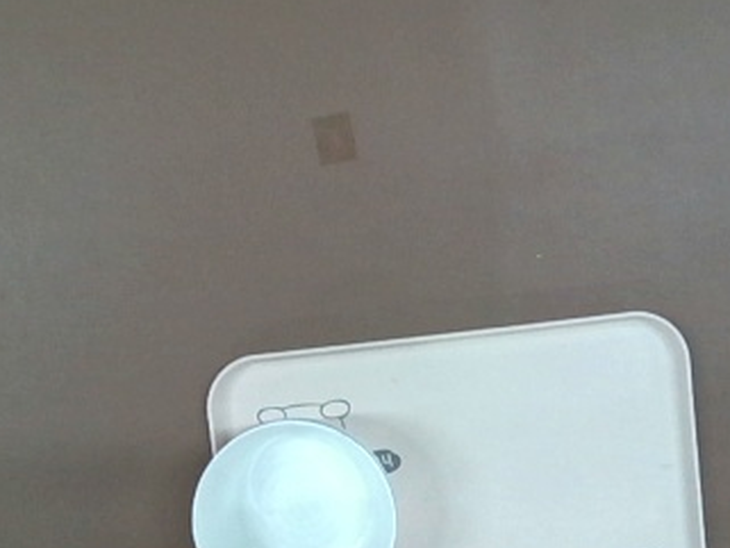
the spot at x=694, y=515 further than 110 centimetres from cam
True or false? False
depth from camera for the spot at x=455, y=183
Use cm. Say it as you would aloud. Fifty-six centimetres
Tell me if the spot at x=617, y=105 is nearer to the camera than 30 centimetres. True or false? False
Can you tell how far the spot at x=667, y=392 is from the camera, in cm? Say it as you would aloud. Fifty-five centimetres
